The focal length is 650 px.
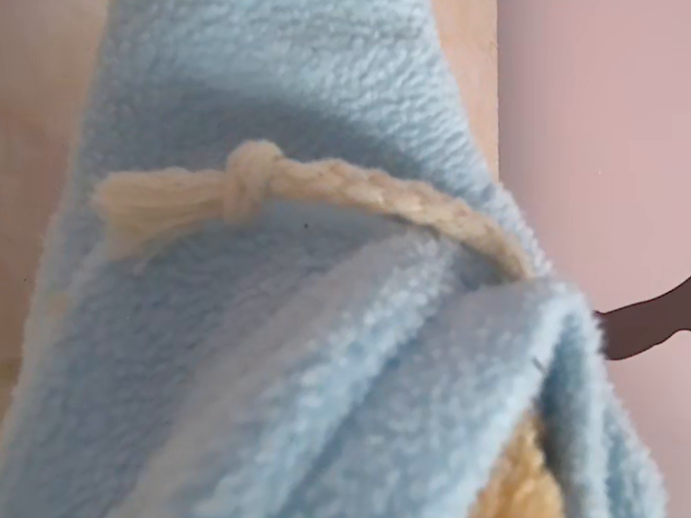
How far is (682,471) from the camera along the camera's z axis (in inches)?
26.76

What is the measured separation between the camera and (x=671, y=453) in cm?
68.7

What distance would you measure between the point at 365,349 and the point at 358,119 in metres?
0.04

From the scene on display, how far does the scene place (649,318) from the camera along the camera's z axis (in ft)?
2.32

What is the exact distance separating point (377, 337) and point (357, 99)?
4.1cm

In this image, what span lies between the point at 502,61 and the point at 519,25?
44mm

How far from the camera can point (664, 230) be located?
2.315 feet

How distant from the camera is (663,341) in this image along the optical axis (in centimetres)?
69.8

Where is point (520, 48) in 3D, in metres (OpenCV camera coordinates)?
(0.217, -0.241, 0.803)

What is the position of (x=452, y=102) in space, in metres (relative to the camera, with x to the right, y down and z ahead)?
(0.017, -0.022, 0.100)

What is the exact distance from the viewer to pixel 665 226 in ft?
2.31

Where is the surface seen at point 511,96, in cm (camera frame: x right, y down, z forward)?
(20.8, -18.7, 80.5)

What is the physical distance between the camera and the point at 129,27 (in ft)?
0.33

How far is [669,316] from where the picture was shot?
0.70 meters

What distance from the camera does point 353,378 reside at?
0.210ft
